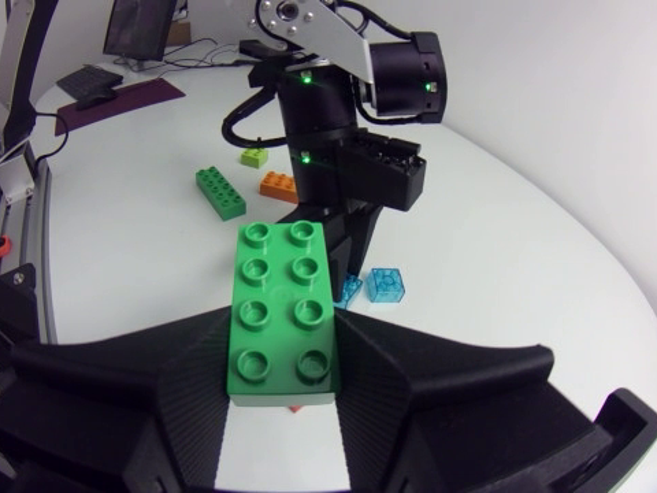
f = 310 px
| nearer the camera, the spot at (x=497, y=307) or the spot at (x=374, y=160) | spot at (x=374, y=160) |
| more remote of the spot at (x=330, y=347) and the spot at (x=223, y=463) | spot at (x=223, y=463) |
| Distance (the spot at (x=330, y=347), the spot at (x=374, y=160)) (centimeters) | 14 |
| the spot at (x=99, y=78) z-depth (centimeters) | 71 |
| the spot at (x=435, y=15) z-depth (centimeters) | 61 |
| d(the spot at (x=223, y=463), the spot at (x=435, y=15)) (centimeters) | 93 |
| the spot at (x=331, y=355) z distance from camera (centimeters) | 9 |
